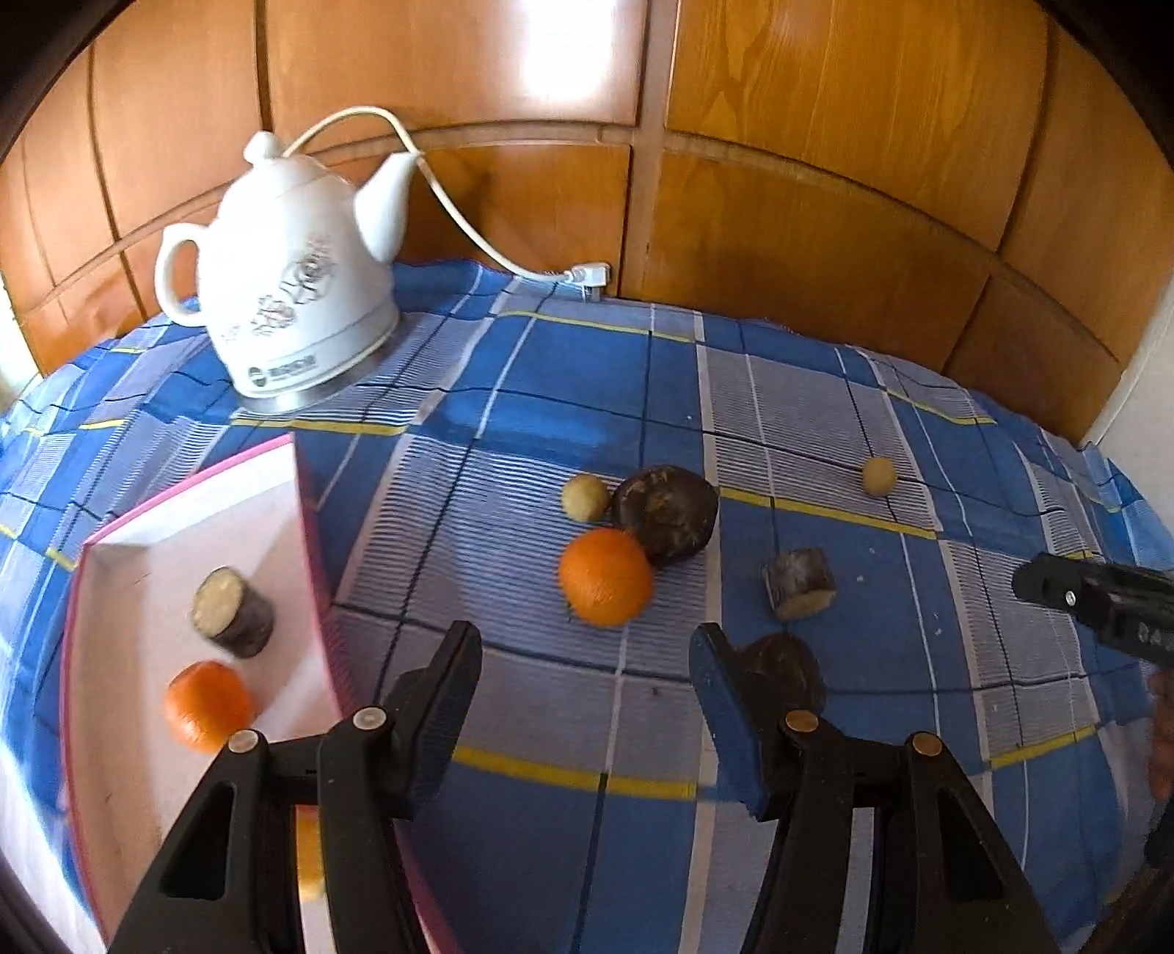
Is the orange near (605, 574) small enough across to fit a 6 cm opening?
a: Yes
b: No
a

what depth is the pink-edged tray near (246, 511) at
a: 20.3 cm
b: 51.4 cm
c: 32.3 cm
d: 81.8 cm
a

